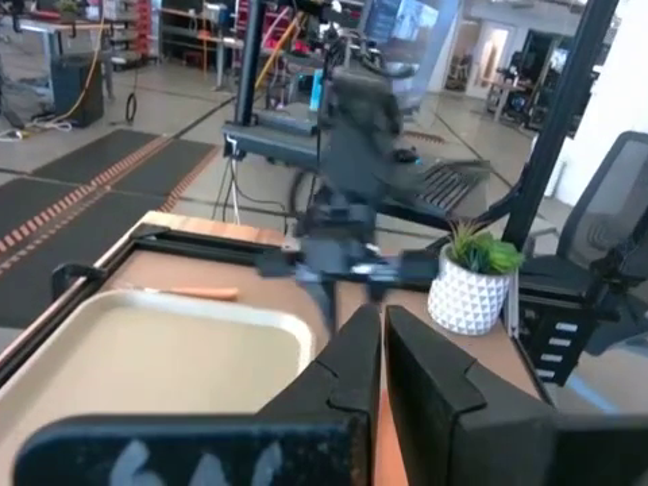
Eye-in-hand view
How much distance lies between the spot at 138,96 and the fork at 195,292, point to point? Answer in inches. No need to be exact. Tell me briefly.
Answer:
As the crow flies, the spot at 138,96 to the fork at 195,292 is 171 inches.
Report the depth value at the spot at 245,70. Answer in inches. No need to be exact. Tell me briefly.
Answer:
The spot at 245,70 appears at a camera distance of 47 inches.
Range to the spot at 14,288? Answer in inches. No need to be exact. Tell me briefly.
Answer:
The spot at 14,288 has a depth from the camera of 74 inches.
Need to know how much deeper the fork at 195,292 is than the spot at 508,385. Answer in inches. No need to be exact. Tell me briefly.
Answer:
The range offset of the fork at 195,292 beyond the spot at 508,385 is 26 inches.
The spot at 245,70 is how far from the spot at 440,209? Answer in inches. No need to be exact. Tell me briefly.
Answer:
Between the spot at 440,209 and the spot at 245,70, the distance is 25 inches.
How far does the spot at 41,58 lie from the point of view of this shot? Answer in inches. No need to be exact. Tell me briefly.
Answer:
The spot at 41,58 has a depth from the camera of 149 inches.
quick q: the spot at 138,96 farther from cam than the spot at 440,209?
Answer:
Yes
What depth would a depth sensor at the camera report for the spot at 542,192? Answer in inches. No need to be exact. Tell me briefly.
Answer:
Measured from the camera, the spot at 542,192 is 30 inches away.
